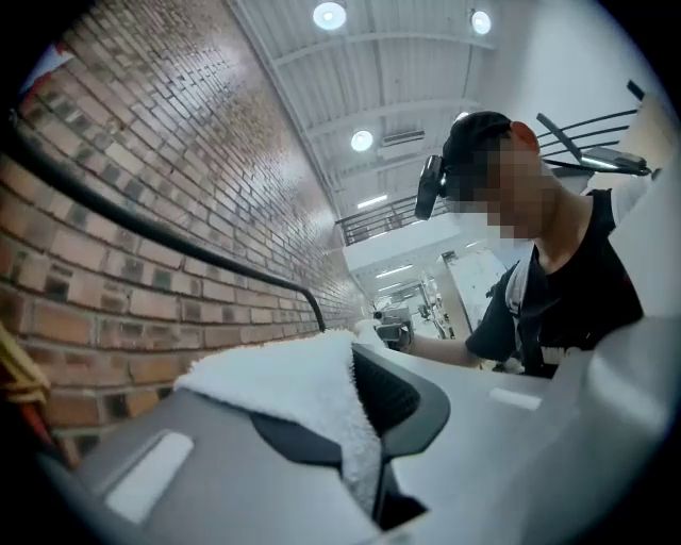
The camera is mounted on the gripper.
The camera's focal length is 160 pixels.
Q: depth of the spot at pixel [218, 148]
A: about 19.1 in
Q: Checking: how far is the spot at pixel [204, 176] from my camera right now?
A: about 16.2 in
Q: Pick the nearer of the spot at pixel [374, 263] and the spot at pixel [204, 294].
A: the spot at pixel [204, 294]
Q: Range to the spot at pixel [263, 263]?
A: about 26.0 in
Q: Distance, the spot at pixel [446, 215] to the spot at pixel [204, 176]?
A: about 167.0 in
